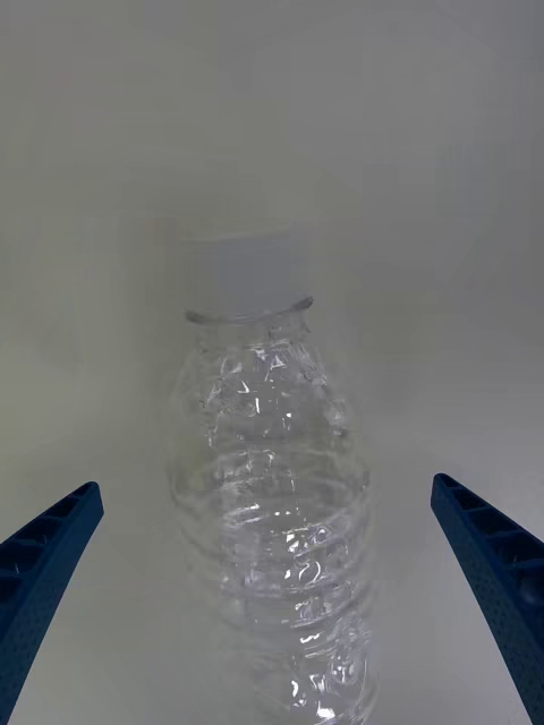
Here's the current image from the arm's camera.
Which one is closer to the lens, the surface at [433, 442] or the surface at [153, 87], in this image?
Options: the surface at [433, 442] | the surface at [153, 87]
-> the surface at [153, 87]
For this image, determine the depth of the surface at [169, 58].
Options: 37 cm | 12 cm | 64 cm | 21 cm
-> 12 cm
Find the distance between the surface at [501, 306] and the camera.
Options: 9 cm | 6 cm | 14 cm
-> 14 cm
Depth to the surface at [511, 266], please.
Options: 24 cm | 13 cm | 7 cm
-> 13 cm
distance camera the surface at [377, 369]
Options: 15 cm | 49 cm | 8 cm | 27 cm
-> 15 cm
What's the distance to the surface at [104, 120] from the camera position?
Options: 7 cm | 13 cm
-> 13 cm
